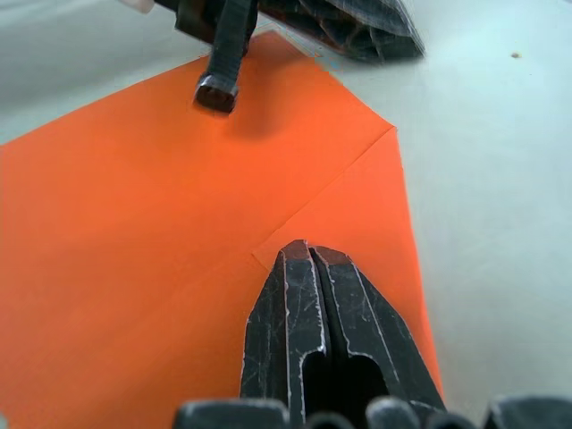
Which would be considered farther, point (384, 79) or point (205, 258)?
point (384, 79)

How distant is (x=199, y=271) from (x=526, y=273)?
9.7 centimetres

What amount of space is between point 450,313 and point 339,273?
44 millimetres

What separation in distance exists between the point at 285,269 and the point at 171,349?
4.1 centimetres

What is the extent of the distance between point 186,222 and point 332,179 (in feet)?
0.17

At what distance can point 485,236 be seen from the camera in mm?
110

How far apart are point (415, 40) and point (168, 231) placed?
12.6 centimetres

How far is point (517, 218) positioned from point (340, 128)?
6.7 centimetres

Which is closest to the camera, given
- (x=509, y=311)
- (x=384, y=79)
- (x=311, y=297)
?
(x=311, y=297)

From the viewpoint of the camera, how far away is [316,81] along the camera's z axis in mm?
146

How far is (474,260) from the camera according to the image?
10.6 centimetres

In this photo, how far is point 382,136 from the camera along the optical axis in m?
0.13

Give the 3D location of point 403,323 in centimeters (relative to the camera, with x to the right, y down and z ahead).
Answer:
(2.2, 2.1, 6.6)

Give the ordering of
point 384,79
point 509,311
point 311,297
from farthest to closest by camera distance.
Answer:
point 384,79 > point 509,311 > point 311,297

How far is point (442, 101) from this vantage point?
141 millimetres

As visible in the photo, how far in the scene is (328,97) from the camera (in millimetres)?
143

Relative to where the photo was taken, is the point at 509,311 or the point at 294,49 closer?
the point at 509,311

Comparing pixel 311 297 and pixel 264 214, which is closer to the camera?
pixel 311 297

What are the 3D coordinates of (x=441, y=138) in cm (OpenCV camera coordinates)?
(5.9, -2.8, 13.1)

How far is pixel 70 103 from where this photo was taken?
0.15 meters

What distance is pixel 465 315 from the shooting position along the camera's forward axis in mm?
97

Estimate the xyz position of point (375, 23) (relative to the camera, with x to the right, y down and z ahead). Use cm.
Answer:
(3.4, -7.1, 13.0)

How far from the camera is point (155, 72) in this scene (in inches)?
6.00
